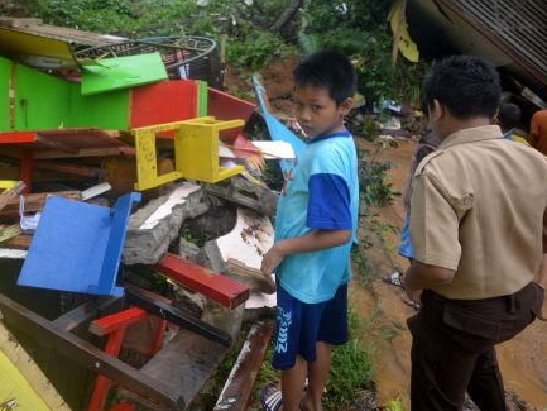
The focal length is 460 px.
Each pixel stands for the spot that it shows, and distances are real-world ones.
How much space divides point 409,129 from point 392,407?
6.90 m

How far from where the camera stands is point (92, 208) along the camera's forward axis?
246 cm

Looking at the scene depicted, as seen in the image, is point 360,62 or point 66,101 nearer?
point 66,101

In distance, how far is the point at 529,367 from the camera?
3092 mm

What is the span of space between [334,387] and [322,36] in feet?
25.0

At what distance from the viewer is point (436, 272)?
1.43m

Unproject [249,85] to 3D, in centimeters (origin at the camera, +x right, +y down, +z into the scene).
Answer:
(-39, -194, 737)

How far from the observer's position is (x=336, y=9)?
9323mm

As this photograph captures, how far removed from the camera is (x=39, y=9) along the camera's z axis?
7.37 meters

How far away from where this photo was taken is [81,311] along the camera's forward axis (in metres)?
2.21

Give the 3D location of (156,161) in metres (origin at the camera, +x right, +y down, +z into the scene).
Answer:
(-0.74, -0.28, 2.88)

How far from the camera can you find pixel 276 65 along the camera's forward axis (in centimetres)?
798

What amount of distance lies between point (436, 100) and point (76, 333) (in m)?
2.04

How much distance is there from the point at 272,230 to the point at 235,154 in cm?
72

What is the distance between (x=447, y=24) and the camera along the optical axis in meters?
8.84

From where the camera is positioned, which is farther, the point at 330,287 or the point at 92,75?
the point at 92,75

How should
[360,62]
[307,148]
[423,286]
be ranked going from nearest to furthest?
[423,286] < [307,148] < [360,62]

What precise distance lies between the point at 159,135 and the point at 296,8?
703 cm

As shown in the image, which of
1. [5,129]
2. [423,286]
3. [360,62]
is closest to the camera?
[423,286]

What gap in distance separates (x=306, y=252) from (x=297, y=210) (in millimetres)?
177

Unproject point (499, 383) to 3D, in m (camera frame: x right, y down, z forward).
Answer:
(1.00, 0.79, 2.06)

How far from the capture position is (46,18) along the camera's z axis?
297 inches

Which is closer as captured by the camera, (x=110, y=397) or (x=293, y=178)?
(x=293, y=178)
